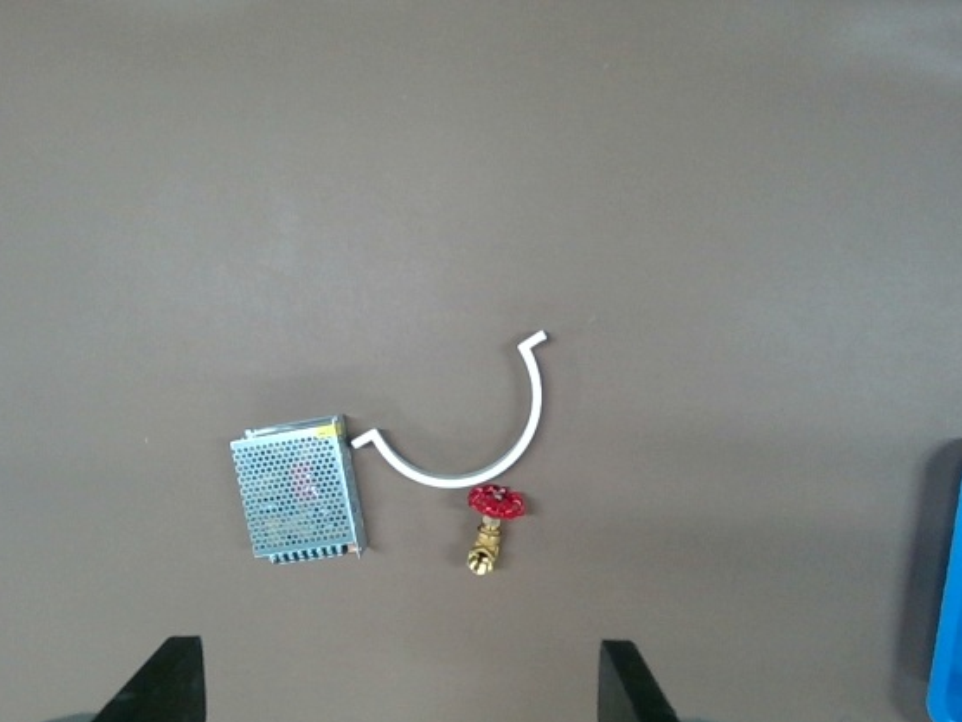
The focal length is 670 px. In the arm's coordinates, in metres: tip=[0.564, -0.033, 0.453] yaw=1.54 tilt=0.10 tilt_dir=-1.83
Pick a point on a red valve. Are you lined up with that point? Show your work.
Red valve: at (493, 501)
Going straight down, the gripper lands at: (480, 456)
Error right in the picture ≈ 0.012 m
Error up in the picture ≈ -0.036 m
Picture right, in the arm's axes = (cos(yaw), sin(yaw)) = (cos(1.54), sin(1.54)) = (0.031, 1.000)
Picture up, in the arm's axes = (-sin(yaw), cos(yaw)) = (-1.000, 0.031)
Move = error right × picture right + error up × picture up = 0.012 × (0.031, 1.000) + (-0.036) × (-1.000, 0.031) = (0.036, 0.011) m
Target = tip + move = (0.564, -0.033) + (0.036, 0.011) = (0.600, -0.022) m
Distance to move = √(0.036² + 0.011²) = 0.038 m
Lined up (within 0.02 m)? 0.038 ≥ 0.02, so no
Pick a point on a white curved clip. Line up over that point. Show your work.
White curved clip: at (435, 480)
Going straight down, the gripper lands at: (480, 456)
Error right in the picture ≈ -0.040 m
Error up in the picture ≈ -0.019 m
Picture right, in the arm's axes = (cos(yaw), sin(yaw)) = (cos(1.54), sin(1.54)) = (0.031, 1.000)
Picture up, in the arm's axes = (-sin(yaw), cos(yaw)) = (-1.000, 0.031)
Move = error right × picture right + error up × picture up = -0.040 × (0.031, 1.000) + (-0.019) × (-1.000, 0.031) = (0.018, -0.041) m
Target = tip + move = (0.564, -0.033) + (0.018, -0.041) = (0.582, -0.074) m
Distance to move = √(0.018² + (-0.041)²) = 0.045 m
Lined up before the move (within 0.02 m)? 0.045 ≥ 0.02, so no
